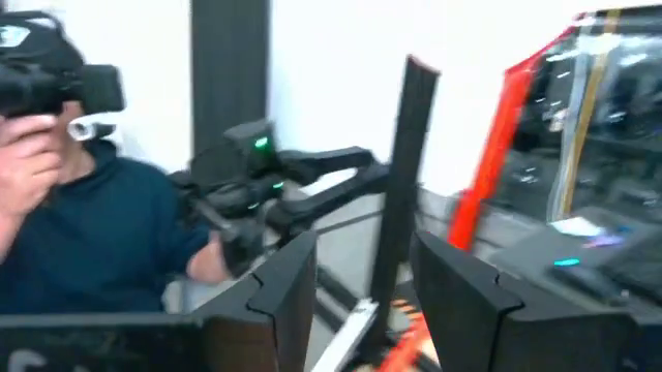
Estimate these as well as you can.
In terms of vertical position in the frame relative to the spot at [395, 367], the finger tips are further up.
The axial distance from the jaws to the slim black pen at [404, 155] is 266 mm.
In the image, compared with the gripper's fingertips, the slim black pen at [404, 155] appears higher.
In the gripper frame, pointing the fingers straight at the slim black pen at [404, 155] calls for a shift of 61 mm to the right and 43 mm down.
